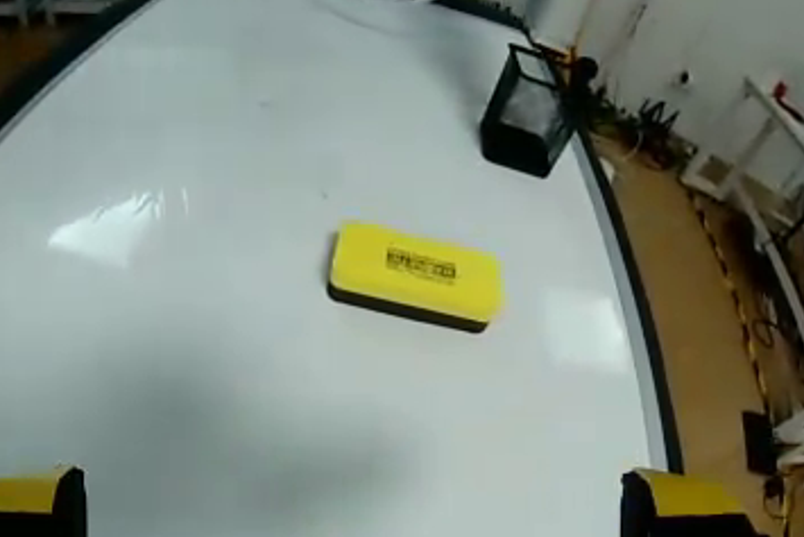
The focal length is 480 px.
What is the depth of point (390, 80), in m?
0.501
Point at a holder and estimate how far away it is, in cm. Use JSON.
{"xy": [528, 114], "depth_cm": 39.1}
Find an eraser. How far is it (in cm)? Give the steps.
Position in the image: (411, 277)
Endpoints: (331, 257), (501, 297)
Size in the image = √((501 - 331)² + (297 - 257)²) = 175 px
Real size ≈ 11.0 cm
Depth = focal length · real size / size in the image = 480 · 11.0 / 175 = 30.2 cm
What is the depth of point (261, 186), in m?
0.356
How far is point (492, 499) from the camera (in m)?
0.237
